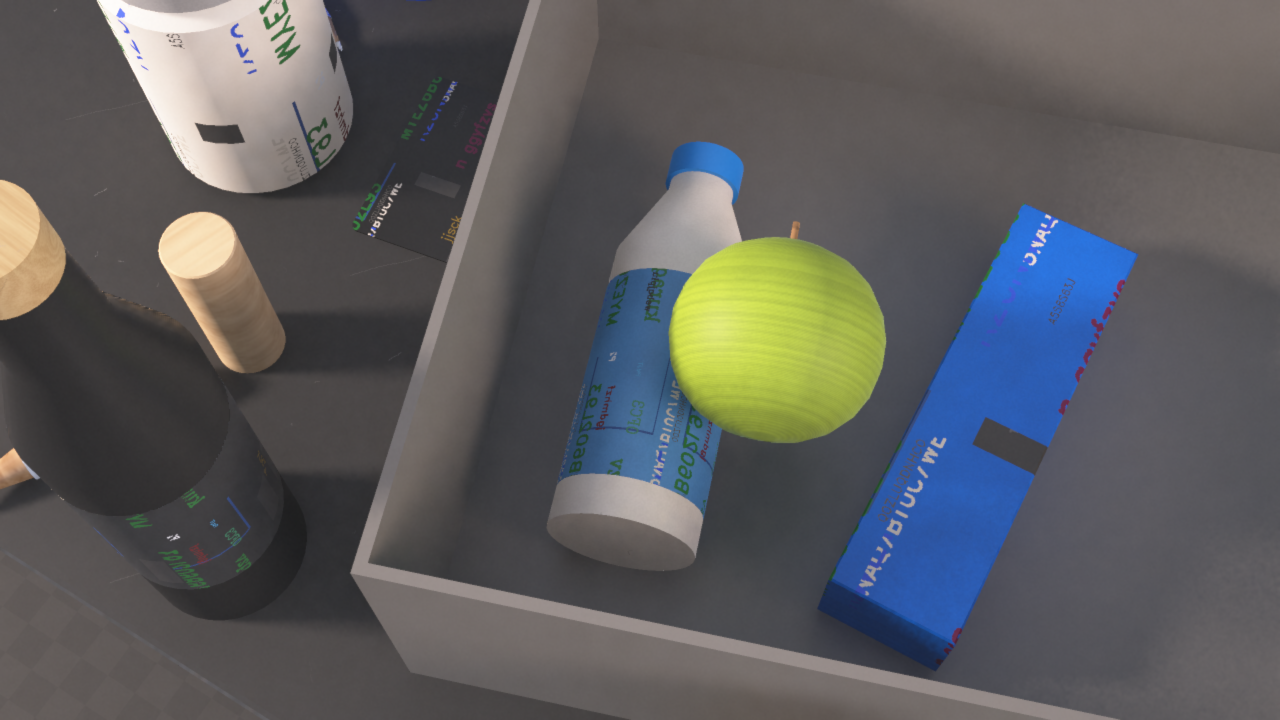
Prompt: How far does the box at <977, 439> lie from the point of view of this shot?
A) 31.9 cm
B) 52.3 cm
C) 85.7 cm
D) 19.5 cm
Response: B

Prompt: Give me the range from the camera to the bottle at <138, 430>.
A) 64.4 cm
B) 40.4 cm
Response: B

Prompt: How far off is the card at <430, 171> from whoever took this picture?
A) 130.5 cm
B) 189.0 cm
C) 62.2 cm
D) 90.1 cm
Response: C

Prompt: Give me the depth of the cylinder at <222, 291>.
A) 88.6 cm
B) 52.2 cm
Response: B

